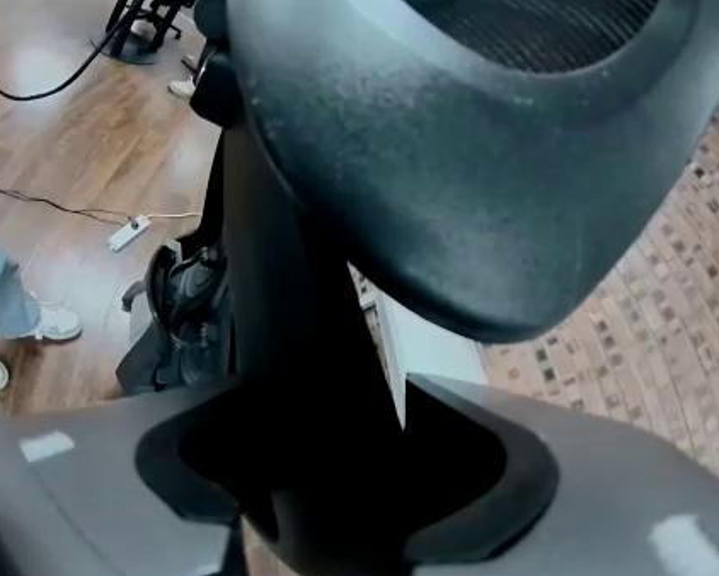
The surface at <132, 72> has a depth from the camera of 36.9 inches.
How much farther the surface at <181, 34> is than the surface at <149, 130> from the camera: 14.5 inches.
The range from the camera to the surface at <161, 234> is 37.5 inches.
The distance from the camera to the surface at <155, 46> is 42.5 inches.
The vector from the surface at <149, 130> to the surface at <174, 164> has a length of 10.7 inches.
The estimated distance from the surface at <161, 234> to the surface at <155, 46> is 66.5 inches.
